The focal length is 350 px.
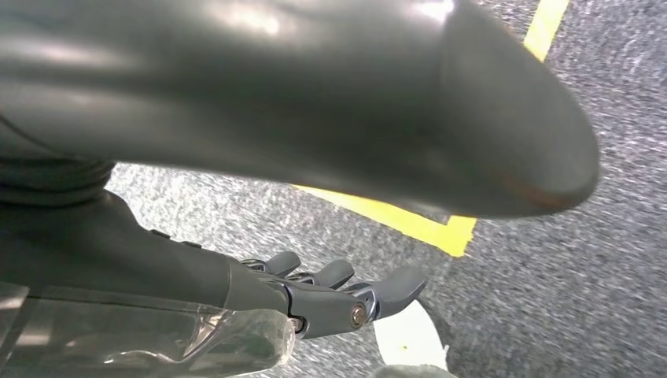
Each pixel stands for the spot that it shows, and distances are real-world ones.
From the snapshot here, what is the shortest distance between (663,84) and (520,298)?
1.565 ft

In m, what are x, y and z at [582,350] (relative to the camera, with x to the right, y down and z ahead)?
(0.448, 0.293, 0.627)

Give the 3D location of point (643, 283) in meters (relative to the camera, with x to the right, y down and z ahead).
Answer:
(0.548, 0.168, 0.617)

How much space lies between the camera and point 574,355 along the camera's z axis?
629 mm

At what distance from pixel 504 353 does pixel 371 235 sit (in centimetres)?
33.4

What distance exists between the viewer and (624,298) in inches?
24.46

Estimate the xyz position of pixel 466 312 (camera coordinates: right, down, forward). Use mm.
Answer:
(260, 242, 683)

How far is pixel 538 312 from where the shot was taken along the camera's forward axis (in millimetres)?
651

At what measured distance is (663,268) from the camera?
2.003ft

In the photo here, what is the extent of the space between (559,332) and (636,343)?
12.2 cm

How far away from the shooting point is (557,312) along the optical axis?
642 millimetres

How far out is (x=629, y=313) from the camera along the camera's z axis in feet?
2.028

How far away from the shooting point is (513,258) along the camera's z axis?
67.2 cm

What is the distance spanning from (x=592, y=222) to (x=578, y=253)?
0.063 meters

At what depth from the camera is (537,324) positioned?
2.128 feet

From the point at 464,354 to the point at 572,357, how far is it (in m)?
0.185

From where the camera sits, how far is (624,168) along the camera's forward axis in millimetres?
637

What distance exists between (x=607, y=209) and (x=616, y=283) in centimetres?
13.3
